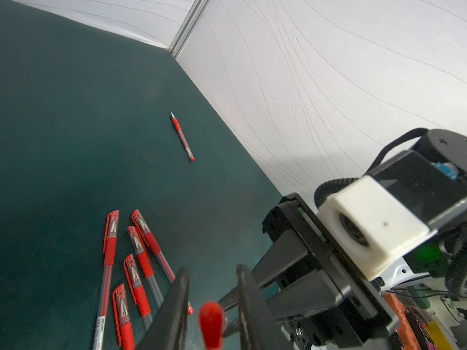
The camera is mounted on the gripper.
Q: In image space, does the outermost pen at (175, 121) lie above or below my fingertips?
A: above
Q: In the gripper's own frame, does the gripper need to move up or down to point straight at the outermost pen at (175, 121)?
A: down
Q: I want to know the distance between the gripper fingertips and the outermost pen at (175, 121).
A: 413 mm
